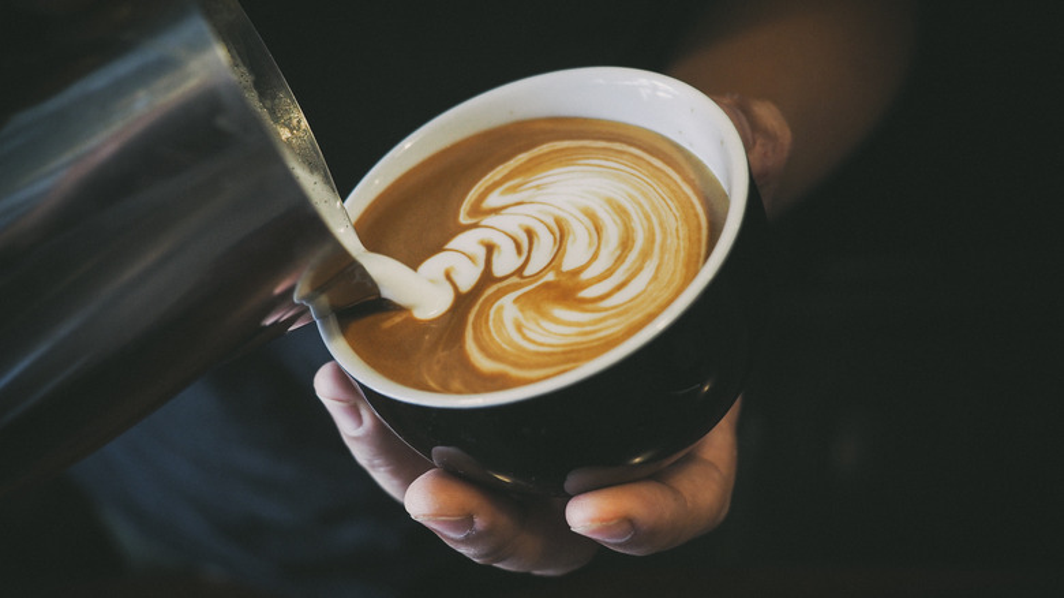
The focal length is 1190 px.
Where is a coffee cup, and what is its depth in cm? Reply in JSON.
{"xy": [629, 374], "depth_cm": 25.5}
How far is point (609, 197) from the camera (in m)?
0.320
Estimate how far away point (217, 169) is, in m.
0.238
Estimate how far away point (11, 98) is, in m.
0.240
